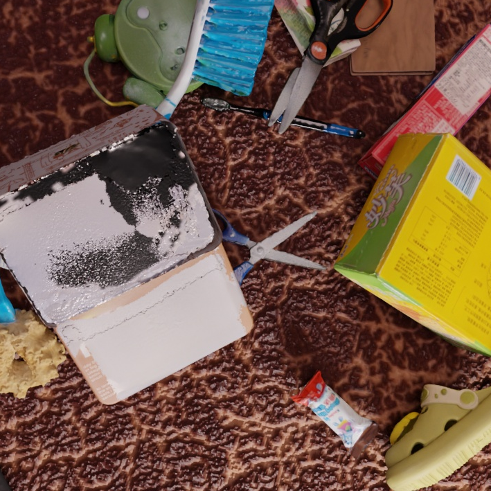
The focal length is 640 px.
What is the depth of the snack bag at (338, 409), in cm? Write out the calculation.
Opposite edges: (305, 385), (368, 444)
Actual size ≈ 9.2 cm
Size in the image = √((368 - 305)² + (444 - 385)²) = 86 px
Distance = focal length × actual size / size in the image = 640 × 9.2 / 86 = 68.5 cm
